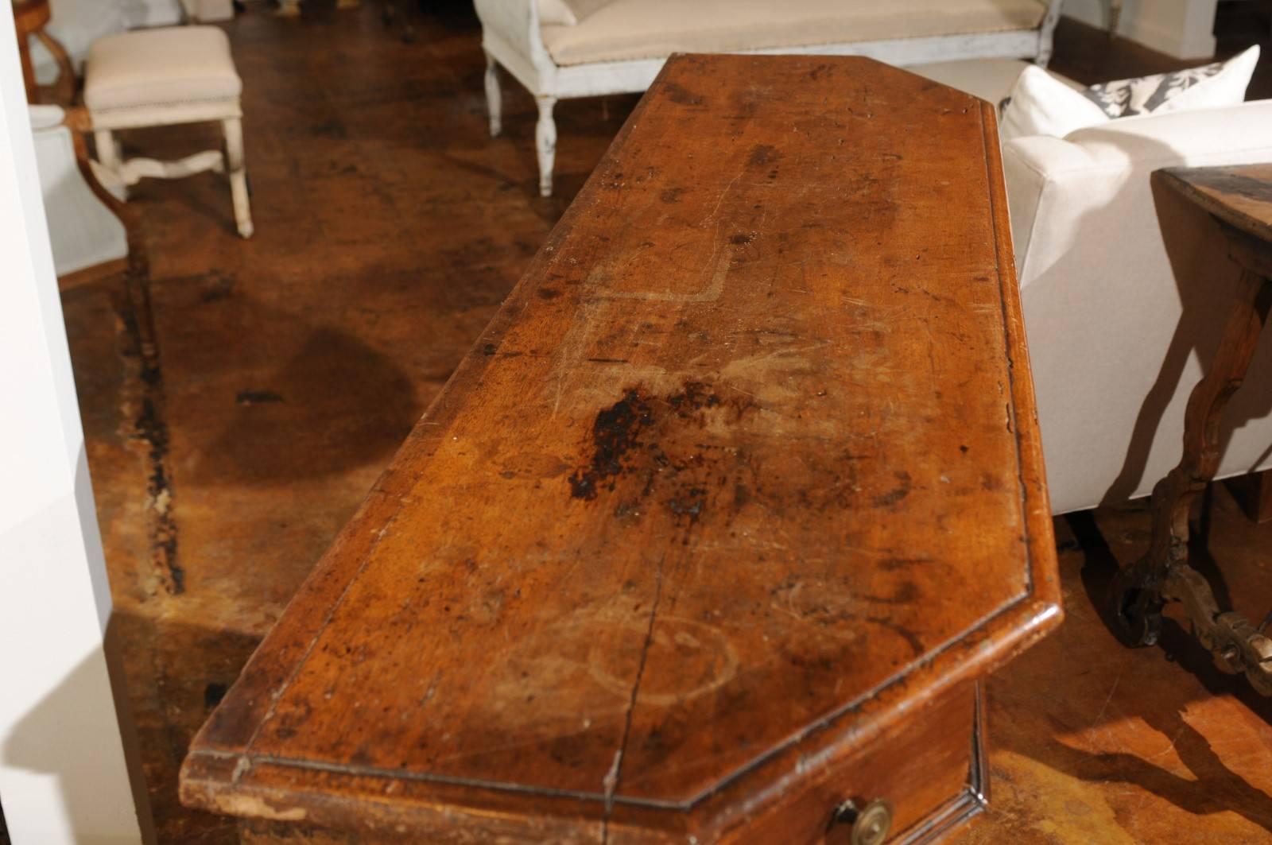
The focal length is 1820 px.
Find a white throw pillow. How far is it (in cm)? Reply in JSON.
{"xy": [1119, 97], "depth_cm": 366.7}
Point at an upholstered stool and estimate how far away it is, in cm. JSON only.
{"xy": [165, 101], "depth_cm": 485.7}
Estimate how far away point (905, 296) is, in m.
2.869
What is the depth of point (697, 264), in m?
2.952
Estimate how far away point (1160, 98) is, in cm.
362.4
